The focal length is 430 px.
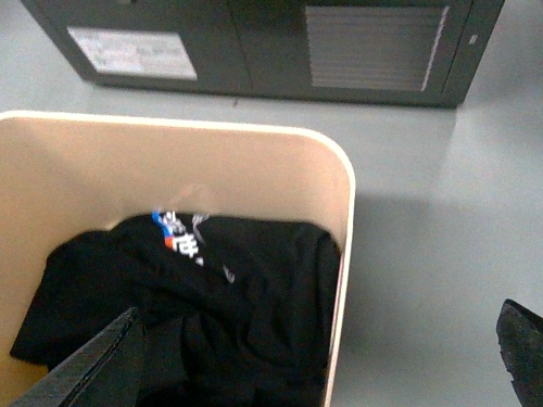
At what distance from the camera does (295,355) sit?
1.355ft

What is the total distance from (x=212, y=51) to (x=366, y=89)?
0.21 m

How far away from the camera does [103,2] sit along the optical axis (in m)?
0.54

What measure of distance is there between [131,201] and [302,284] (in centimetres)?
24.0

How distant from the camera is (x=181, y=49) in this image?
1.934 feet

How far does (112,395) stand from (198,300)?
1.316ft

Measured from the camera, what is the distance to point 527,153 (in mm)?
560

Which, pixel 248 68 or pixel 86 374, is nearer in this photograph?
pixel 86 374

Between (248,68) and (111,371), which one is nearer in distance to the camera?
(111,371)

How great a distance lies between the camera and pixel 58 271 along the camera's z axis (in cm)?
49.6

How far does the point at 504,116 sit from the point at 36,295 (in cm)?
63.2

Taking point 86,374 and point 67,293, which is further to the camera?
point 67,293

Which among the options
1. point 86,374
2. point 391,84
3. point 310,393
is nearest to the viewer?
point 86,374

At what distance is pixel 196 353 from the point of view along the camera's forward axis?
0.44m

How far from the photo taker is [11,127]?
15.63 inches

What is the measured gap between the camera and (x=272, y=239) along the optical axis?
476 millimetres

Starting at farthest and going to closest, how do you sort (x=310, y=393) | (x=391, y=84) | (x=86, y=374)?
(x=391, y=84) > (x=310, y=393) > (x=86, y=374)

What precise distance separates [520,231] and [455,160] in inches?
4.75

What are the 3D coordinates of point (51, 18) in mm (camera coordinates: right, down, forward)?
(-298, -250, 591)

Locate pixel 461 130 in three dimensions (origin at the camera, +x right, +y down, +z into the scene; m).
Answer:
(0.257, -0.099, 0.587)

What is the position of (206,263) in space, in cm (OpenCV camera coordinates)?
(-7.4, 6.9, 49.7)

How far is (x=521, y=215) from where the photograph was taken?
1.733ft

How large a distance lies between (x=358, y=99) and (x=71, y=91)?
0.47 meters
